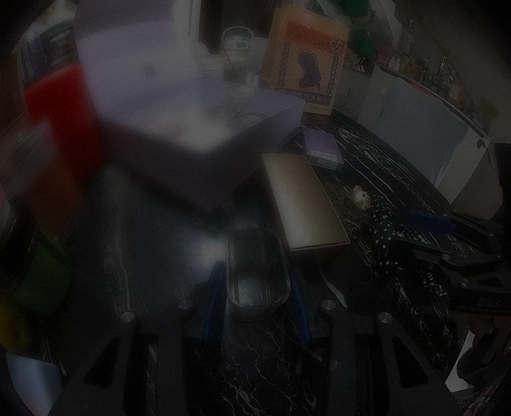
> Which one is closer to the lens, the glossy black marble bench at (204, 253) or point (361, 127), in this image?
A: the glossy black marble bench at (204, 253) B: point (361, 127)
A
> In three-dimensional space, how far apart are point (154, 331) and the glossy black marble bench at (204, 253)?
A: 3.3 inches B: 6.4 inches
A
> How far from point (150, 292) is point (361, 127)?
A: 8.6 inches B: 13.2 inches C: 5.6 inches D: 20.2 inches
D
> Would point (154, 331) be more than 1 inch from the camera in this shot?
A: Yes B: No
A
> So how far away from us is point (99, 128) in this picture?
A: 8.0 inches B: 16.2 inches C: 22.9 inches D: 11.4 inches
A
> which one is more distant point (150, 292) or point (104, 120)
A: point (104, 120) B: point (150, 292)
A
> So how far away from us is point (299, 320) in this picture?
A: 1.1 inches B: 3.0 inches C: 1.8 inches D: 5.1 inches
B
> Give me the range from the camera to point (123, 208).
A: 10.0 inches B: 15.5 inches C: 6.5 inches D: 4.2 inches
C
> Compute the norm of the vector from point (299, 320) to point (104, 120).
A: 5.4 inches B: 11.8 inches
B
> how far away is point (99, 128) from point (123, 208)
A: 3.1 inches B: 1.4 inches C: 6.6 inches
C
